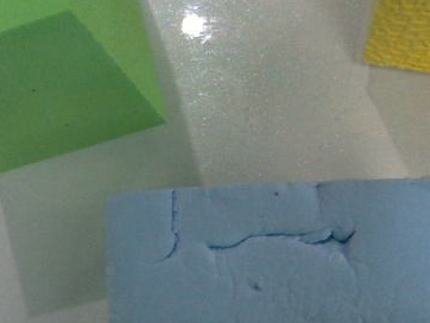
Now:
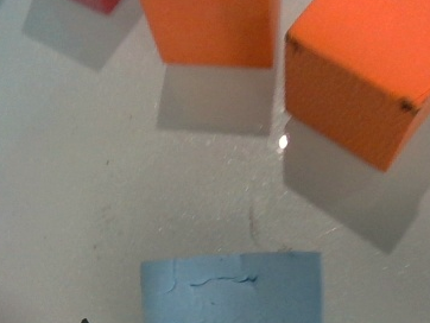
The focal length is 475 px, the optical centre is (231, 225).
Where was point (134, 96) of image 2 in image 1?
out of view
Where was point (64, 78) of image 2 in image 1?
out of view
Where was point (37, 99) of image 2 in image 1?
out of view
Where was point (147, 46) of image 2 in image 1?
out of view
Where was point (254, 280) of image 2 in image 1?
moved
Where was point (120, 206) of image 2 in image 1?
out of view
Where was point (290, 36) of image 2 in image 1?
out of view
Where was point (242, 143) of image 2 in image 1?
out of view
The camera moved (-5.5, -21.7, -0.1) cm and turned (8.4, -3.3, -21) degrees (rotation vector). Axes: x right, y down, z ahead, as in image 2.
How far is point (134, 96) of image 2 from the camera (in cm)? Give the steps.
Same point in image 1: out of view, so can't triangulate
Depth ≈ 25.9 cm
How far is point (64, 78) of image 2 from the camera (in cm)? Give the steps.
Same point in image 1: out of view, so can't triangulate
Depth ≈ 26.8 cm
